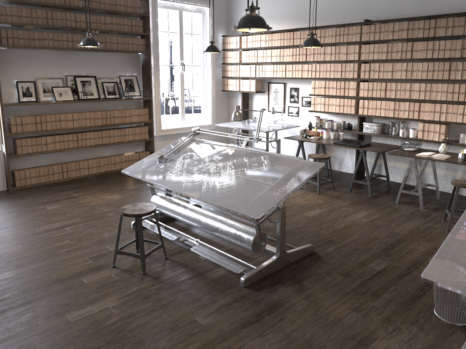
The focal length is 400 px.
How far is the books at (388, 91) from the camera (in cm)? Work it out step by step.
Edge pixels: (389, 82), (387, 97)
Physical size ≈ 22.3 cm
Size in the image = √((389 − 387)² + (97 − 82)²) = 15 px
Distance = focal length × physical size / size in the image = 400 × 22.3 / 15 = 594.7 cm
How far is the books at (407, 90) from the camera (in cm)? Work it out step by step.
Edge pixels: (408, 83), (407, 98)
Physical size ≈ 22.2 cm
Size in the image = √((408 − 407)² + (98 − 83)²) = 15 px
Distance = focal length × physical size / size in the image = 400 × 22.2 / 15 = 592.0 cm
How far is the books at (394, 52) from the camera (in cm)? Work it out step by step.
Edge pixels: (394, 42), (393, 59)
Physical size ≈ 23.2 cm
Size in the image = √((394 − 393)² + (59 − 42)²) = 17 px
Distance = focal length × physical size / size in the image = 400 × 23.2 / 17 = 545.9 cm
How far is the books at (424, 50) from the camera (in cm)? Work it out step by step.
Edge pixels: (425, 41), (424, 58)
Physical size ≈ 23.2 cm
Size in the image = √((425 − 424)² + (58 − 41)²) = 17 px
Distance = focal length × physical size / size in the image = 400 × 23.2 / 17 = 545.9 cm
